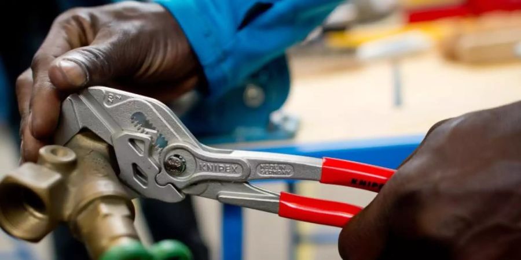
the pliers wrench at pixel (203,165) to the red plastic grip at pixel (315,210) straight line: 6.1 centimetres.
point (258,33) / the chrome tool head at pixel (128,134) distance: 16.3 centimetres.
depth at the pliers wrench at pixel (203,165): 42.1 centimetres.
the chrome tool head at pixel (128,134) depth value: 41.5 centimetres.
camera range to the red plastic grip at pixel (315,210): 42.5 centimetres.
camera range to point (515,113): 37.1 centimetres.
